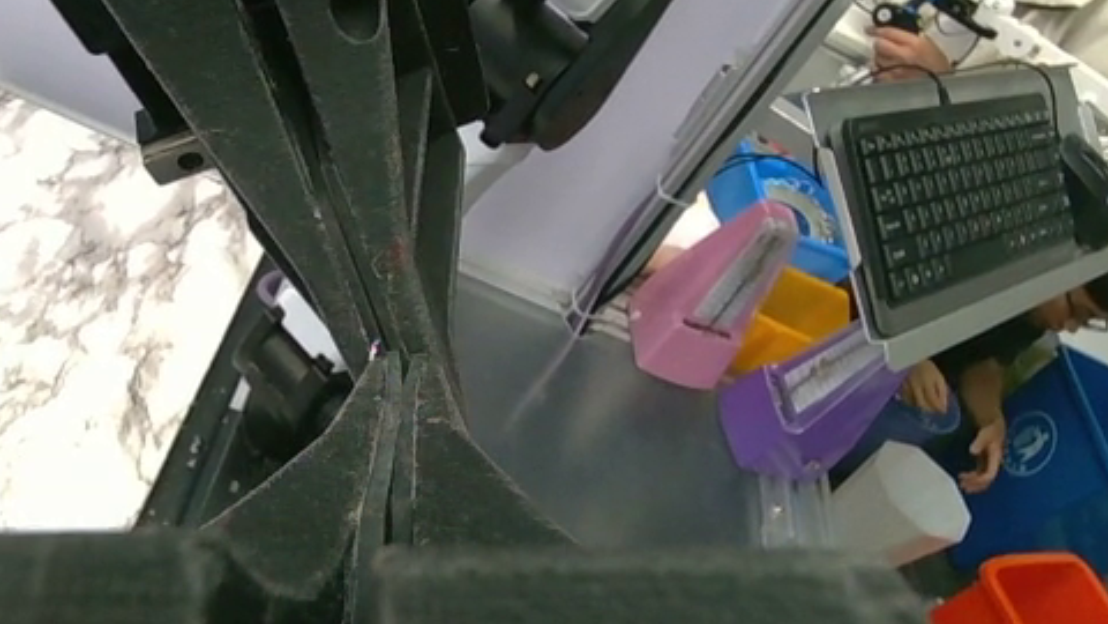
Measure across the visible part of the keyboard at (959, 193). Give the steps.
Physical span ≈ 12.7 cm
Endpoints: (944, 107), (973, 275)
Span in pixels = √((973 - 944)² + (275 - 107)²) = 170 px
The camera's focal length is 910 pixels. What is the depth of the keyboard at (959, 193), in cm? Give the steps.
Distance from the camera = focal length × physical span / span in pixels = 910 × 12.7 / 170 = 68.0 cm
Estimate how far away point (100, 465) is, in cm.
64.1
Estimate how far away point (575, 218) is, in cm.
88.9
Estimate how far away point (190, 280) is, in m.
0.780
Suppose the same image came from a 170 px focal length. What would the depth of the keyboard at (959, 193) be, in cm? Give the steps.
Distance from the camera = focal length × physical span / span in pixels = 170 × 12.7 / 170 = 12.7 cm
